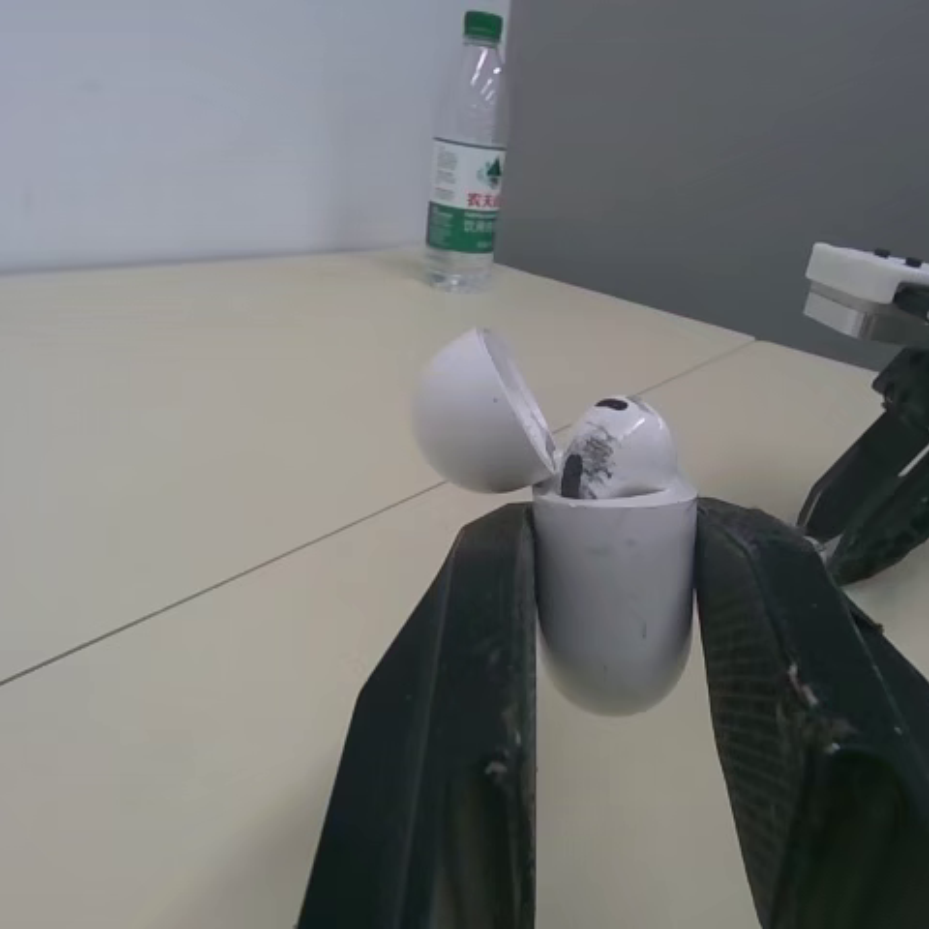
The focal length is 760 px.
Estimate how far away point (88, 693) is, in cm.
20.0
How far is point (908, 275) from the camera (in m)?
0.233
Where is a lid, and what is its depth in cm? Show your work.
Pixel: (482, 411)
Endpoints: (440, 349), (510, 489)
Apparent size = sqrt((510 - 440)**2 + (489 - 349)**2) = 157 px
Physical size ~ 1.9 cm
Distance = focal length * physical size / apparent size = 760 * 1.9 / 157 = 9.2 cm
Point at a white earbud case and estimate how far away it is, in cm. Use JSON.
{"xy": [608, 600], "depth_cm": 8.7}
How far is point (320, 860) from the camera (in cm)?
5.4
